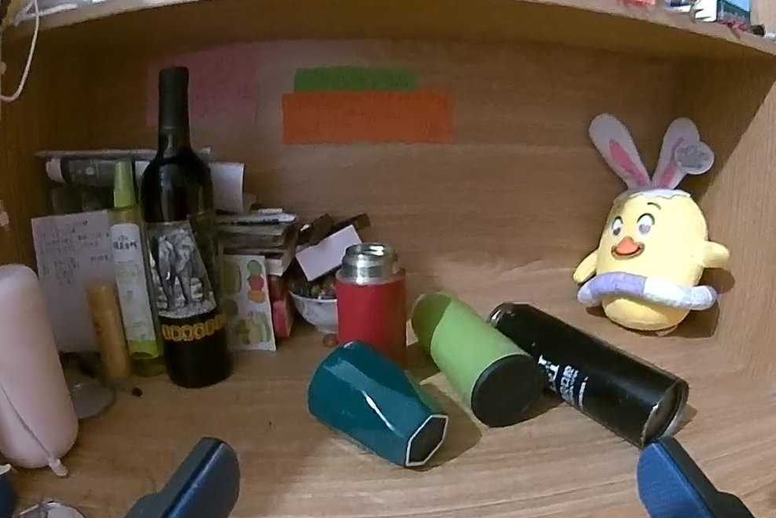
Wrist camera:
Question: Relative to the teal cup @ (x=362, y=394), which way is the yellow chick plush in the photo: right or left?
A) right
B) left
Answer: A

Question: From the camera's view, to reach the dark wine bottle, which way must the yellow chick plush travel horizontally?
A) right
B) left
Answer: B

Question: hey, quick one: if someone slid the teal cup over to the yellow chick plush, would it be getting closer to the camera or farther from it?
A) farther
B) closer
Answer: A

